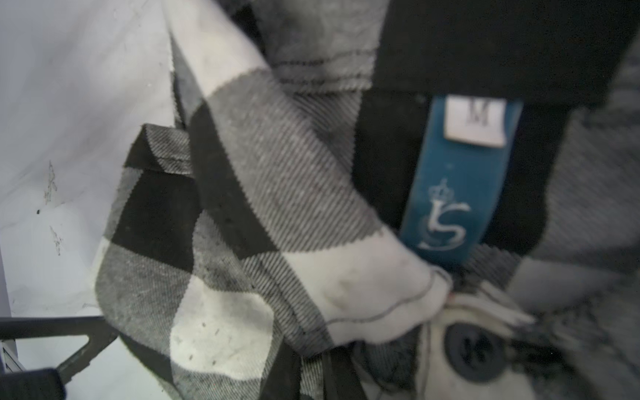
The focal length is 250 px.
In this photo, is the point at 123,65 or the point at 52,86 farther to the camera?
the point at 52,86

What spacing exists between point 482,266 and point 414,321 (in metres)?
0.030

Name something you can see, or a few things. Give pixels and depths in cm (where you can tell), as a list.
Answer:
- blue neck label (457,183): 7.4 cm
- dark button (475,352)

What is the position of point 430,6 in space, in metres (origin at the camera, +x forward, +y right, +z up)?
(0.066, 0.029, 0.047)

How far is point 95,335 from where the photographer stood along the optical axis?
15.7cm

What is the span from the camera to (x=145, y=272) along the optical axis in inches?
4.27

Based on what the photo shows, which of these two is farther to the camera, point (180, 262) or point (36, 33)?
point (36, 33)

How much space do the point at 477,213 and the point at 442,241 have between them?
13 millimetres

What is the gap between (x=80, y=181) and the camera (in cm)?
18.7

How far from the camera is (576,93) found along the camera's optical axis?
64 mm

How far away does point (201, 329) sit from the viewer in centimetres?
10.4

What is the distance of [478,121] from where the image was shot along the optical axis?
69 mm

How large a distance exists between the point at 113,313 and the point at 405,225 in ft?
0.441

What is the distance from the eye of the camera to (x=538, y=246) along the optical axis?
8.0 centimetres

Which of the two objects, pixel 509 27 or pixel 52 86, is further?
pixel 52 86

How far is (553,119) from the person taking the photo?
66 mm

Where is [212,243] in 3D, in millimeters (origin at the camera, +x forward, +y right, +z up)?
(102, -45, -17)

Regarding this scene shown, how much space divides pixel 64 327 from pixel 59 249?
0.113m
